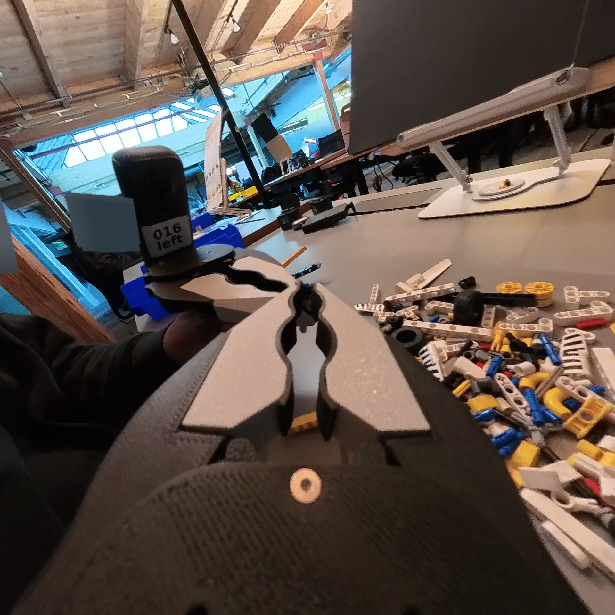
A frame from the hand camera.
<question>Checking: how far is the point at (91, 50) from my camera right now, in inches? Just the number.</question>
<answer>153</answer>
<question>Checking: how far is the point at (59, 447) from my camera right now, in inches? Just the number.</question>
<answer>9</answer>
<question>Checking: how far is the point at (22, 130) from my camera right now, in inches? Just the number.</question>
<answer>165</answer>
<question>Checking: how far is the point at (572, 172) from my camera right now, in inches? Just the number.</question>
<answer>15</answer>
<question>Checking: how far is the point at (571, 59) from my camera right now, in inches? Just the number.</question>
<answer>10</answer>
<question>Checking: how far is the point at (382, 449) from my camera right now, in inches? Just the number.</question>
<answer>2</answer>
